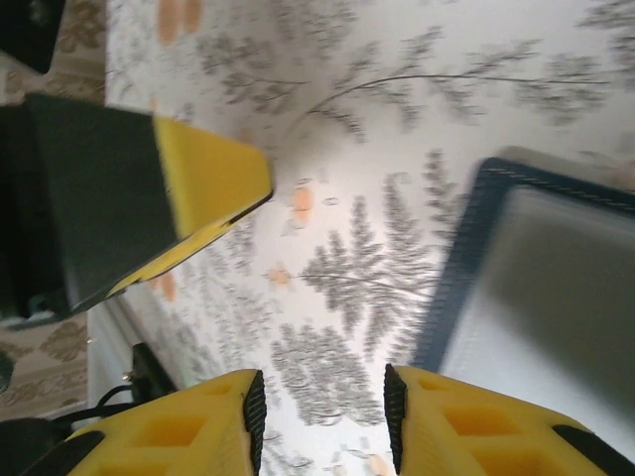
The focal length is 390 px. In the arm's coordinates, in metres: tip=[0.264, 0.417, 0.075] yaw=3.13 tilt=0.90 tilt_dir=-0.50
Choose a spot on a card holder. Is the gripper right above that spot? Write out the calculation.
Card holder: at (536, 279)
Going straight down, the gripper lands at: (453, 331)
Offset right in the picture ≈ 0.027 m
Offset up in the picture ≈ 0.021 m
Picture right, in the arm's axes = (cos(yaw), sin(yaw)) = (cos(3.13), sin(3.13)) = (-1.000, 0.012)
Picture up, in the arm's axes = (-sin(yaw), cos(yaw)) = (-0.012, -1.000)
Move = offset right × picture right + offset up × picture up = 0.027 × (-1.000, 0.012) + 0.021 × (-0.012, -1.000) = (-0.027, -0.021) m
Target = tip + move = (0.264, 0.417) + (-0.027, -0.021) = (0.237, 0.396) m
Length of the move = √((-0.027)² + (-0.021)²) = 0.034 m
Lined up (within 0.02 m)? 0.034 ≥ 0.02, so no
